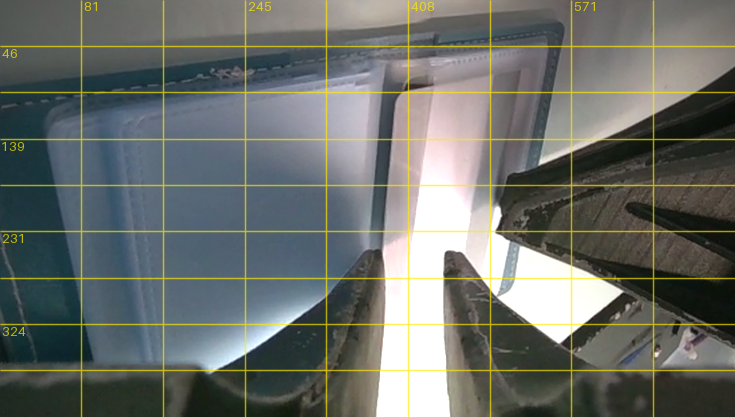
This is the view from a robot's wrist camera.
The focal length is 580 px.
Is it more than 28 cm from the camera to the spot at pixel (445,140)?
Nope.
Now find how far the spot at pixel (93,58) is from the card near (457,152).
10.1 cm.
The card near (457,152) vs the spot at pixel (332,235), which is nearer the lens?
The spot at pixel (332,235).
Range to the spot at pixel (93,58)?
9.9 cm.
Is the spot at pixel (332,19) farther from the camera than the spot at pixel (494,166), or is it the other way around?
The spot at pixel (494,166).
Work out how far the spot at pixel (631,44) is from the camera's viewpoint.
22.0 cm.
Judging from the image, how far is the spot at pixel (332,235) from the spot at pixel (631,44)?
15.4 cm.
